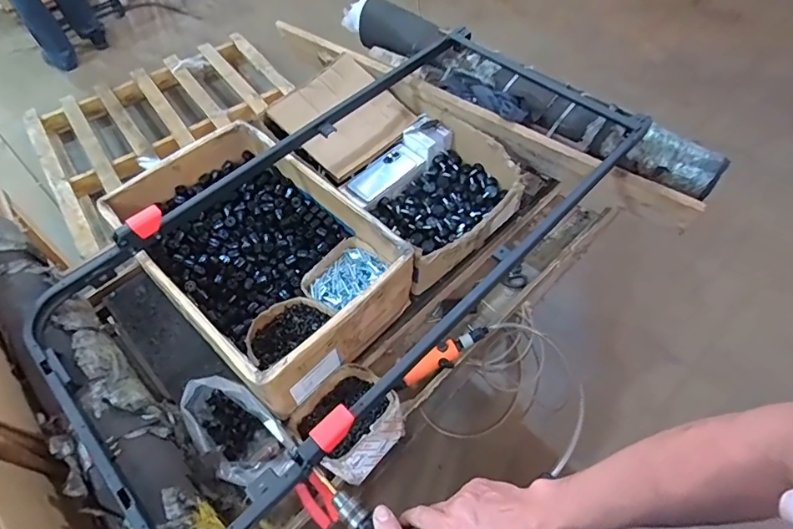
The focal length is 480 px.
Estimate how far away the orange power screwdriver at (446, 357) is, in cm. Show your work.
Edges: (402, 380), (489, 329)
Real span across the view ≈ 18.9 cm
Span in the image = √((489 - 402)² + (380 - 329)²) = 101 px
Distance from the camera = focal length × real span / span in the image = 480 × 18.9 / 101 = 89.8 cm
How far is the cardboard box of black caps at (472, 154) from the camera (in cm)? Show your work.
Edges: (441, 110), (417, 294)
Real span across the view ≈ 40.0 cm
Span in the image = √((441 - 417)² + (294 - 110)²) = 186 px
Distance from the camera = focal length × real span / span in the image = 480 × 40.0 / 186 = 103.2 cm
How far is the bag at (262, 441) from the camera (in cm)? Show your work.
Edges: (203, 377), (278, 475)
Real span across the view ≈ 20.3 cm
Span in the image = √((278 - 203)² + (475 - 377)²) = 123 px
Distance from the camera = focal length × real span / span in the image = 480 × 20.3 / 123 = 79.2 cm
